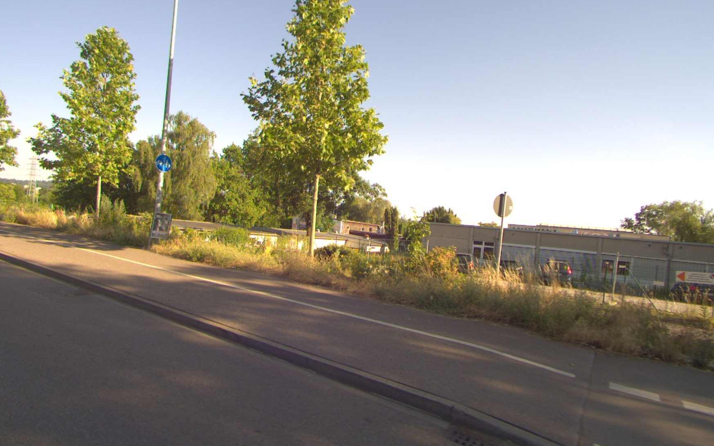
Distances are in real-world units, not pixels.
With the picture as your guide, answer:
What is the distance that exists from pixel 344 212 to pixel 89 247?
108ft

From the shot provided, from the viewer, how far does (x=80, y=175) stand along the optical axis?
58.9 ft

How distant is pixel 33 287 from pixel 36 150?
44.9 ft

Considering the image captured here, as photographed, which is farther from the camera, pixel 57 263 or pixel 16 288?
pixel 57 263

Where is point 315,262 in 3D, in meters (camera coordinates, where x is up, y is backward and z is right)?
(-1.05, -10.94, -1.13)

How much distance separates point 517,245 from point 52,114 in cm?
3490

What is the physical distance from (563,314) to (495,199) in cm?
426

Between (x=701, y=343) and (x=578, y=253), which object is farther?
(x=578, y=253)

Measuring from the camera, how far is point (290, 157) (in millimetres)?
10399

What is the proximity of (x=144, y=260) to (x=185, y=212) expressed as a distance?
4711 centimetres

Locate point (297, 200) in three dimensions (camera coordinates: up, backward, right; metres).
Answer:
(2.32, -44.04, -6.45)

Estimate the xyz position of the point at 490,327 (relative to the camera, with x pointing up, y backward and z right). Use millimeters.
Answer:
(-1709, -6772, 2264)

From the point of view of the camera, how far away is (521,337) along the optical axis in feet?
21.0

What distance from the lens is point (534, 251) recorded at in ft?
120

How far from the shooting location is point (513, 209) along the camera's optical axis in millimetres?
10783

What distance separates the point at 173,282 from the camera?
8.26 meters

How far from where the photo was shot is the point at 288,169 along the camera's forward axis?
11591 millimetres

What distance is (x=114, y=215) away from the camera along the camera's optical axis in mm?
16304

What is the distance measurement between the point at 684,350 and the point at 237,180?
2498 inches

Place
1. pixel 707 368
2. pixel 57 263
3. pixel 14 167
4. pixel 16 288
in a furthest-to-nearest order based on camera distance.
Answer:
pixel 14 167 > pixel 57 263 > pixel 16 288 > pixel 707 368

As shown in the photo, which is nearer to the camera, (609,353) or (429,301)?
(609,353)

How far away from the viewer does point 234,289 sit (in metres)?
8.07

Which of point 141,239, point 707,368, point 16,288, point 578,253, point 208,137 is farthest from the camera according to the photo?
point 208,137
